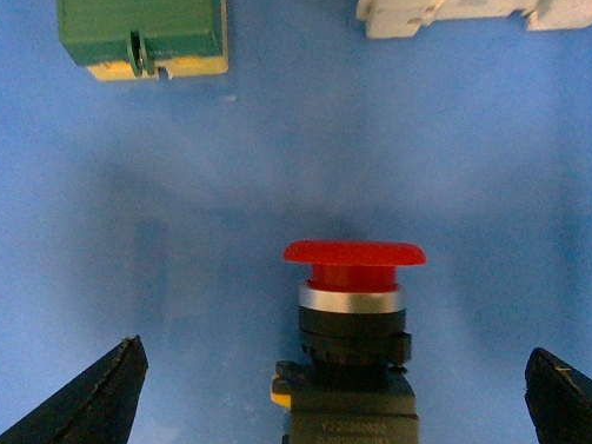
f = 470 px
**Checking: how far is point (102, 222) from point (474, 183)? In metres, please.**
Roughly 0.128 m

**distance camera point (591, 205)
In metres, please.**
Roughly 0.162 m

**For this image, determine the depth of point (403, 97). In metres, please.**
Roughly 0.166 m

**Find the distance between point (102, 222) and the camera. In metres, please.**
Roughly 0.160 m

**What's the distance between point (390, 99) and point (53, 231)? In metres, please.**
Roughly 0.125 m

**Would point (474, 183) be more than 0.26 m from the camera in this shot?**
No

**Measure the straight-line distance from point (403, 97) to point (440, 100). In metres, please.**
Roughly 0.013 m

**what depth is point (390, 99) at
In metres, please.**
Roughly 0.166 m

